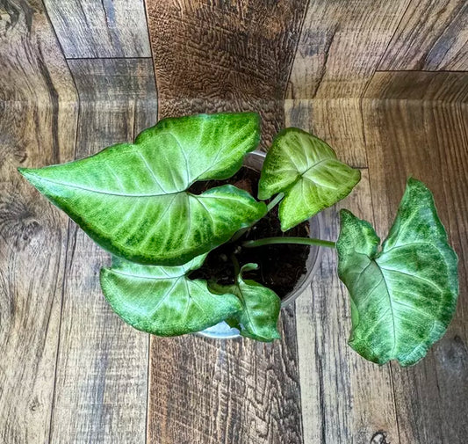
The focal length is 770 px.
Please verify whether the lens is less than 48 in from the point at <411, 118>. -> Yes.
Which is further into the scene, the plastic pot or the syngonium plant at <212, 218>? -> The plastic pot.
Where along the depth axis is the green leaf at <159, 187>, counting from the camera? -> About 16.8 in.
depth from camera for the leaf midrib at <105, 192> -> About 16.2 in.
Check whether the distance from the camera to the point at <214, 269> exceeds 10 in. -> Yes.
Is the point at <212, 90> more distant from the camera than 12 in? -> Yes.
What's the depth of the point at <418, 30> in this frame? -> About 23.0 in.
